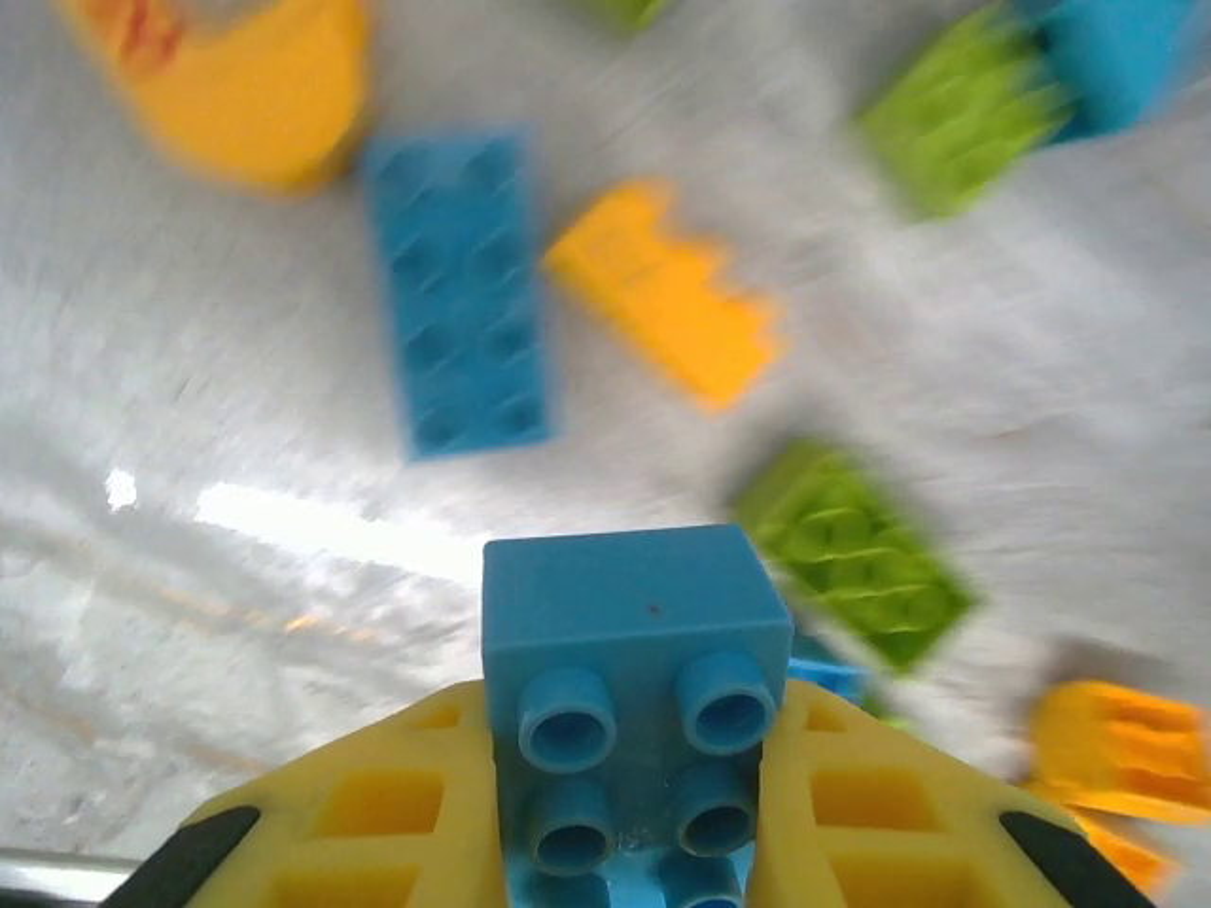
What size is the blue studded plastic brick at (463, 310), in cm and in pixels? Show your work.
Actual span: about 6.1 cm
Endpoints: (440, 137), (483, 449)
Span in the image = sqrt((483 - 440)^2 + (449 - 137)^2) = 315 px
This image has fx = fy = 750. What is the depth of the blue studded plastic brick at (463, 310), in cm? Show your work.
Depth = focal length * actual span / span in the image = 750 * 6.1 / 315 = 14.5 cm
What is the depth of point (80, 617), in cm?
16.8
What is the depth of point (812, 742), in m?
0.074
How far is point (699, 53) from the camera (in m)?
0.163
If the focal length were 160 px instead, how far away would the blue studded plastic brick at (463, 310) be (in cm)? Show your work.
Depth = focal length * actual span / span in the image = 160 * 6.1 / 315 = 3.1 cm
